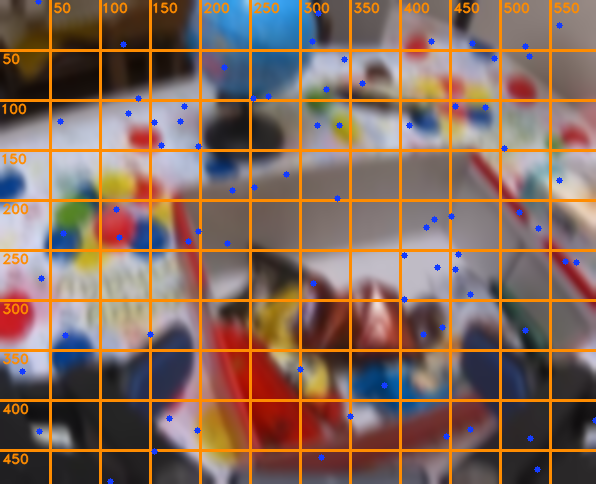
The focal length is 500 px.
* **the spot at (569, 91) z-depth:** 76 cm
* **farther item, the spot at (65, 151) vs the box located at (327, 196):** the spot at (65, 151)
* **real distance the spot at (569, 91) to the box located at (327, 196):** 61 cm
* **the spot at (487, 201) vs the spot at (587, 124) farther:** the spot at (587, 124)
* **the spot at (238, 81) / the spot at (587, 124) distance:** 56 cm
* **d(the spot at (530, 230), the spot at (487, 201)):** 6 cm
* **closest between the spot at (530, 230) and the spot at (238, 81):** the spot at (530, 230)
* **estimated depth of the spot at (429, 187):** 47 cm
